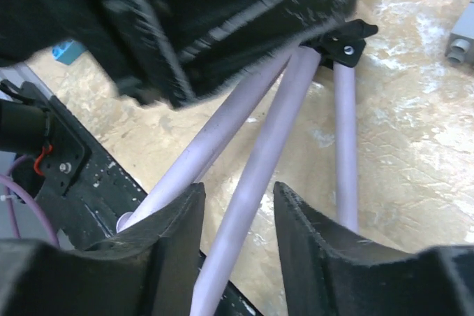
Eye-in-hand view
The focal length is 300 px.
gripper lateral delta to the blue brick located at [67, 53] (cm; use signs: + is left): 22.3
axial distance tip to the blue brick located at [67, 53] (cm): 28.3
